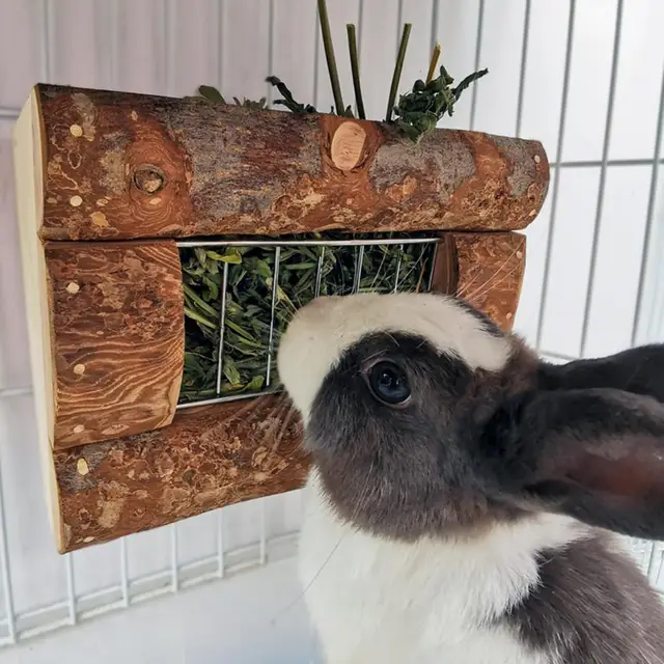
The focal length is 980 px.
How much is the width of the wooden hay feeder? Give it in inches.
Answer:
9.7 inches
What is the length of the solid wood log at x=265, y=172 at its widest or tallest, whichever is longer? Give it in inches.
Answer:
8.7 inches
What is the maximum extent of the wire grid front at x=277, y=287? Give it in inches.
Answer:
5.3 inches
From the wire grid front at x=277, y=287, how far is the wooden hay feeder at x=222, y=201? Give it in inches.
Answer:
2.5 inches
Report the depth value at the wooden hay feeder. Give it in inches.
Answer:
16.5 inches
